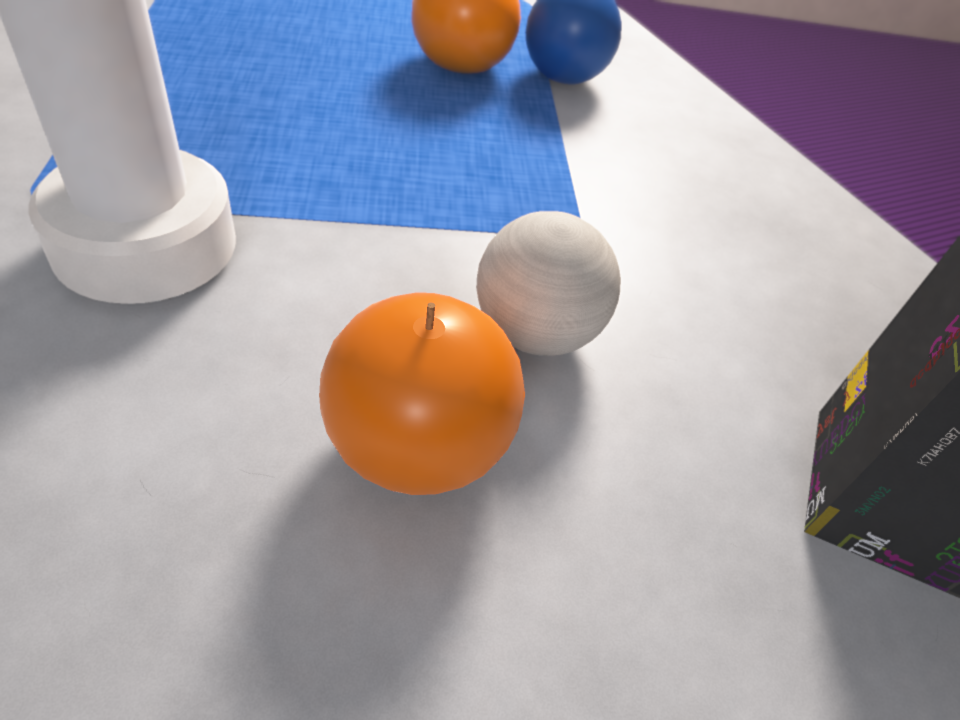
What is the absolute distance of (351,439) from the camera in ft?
0.745

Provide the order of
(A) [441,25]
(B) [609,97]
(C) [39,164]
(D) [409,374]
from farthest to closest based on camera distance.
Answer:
(B) [609,97], (A) [441,25], (C) [39,164], (D) [409,374]

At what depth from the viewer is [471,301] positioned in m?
0.339

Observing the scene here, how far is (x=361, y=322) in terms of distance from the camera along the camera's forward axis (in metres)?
0.235

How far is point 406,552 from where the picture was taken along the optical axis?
0.813 ft

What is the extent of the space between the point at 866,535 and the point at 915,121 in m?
2.439

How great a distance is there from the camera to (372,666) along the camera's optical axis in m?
0.221

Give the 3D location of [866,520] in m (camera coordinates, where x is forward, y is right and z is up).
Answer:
(0.255, 0.142, -0.059)

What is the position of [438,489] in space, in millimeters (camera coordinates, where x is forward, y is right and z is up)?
(237, -14, -44)

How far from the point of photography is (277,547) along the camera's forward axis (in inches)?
9.57

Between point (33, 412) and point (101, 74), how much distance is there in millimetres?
130

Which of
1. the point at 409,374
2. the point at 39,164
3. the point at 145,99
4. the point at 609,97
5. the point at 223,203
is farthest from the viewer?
the point at 609,97

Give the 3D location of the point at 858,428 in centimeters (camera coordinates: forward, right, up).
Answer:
(26.1, 14.2, -2.6)

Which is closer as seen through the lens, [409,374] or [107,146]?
[409,374]

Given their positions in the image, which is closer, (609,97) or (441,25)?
(441,25)

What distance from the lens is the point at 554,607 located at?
24.1 centimetres

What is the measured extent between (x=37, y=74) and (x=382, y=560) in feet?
0.696

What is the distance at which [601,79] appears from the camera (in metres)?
0.516

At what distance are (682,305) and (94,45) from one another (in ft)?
0.908

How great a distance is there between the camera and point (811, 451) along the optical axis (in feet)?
0.989

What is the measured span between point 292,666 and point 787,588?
0.177 meters

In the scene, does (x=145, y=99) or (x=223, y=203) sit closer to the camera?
(x=145, y=99)

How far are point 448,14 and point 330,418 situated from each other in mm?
321
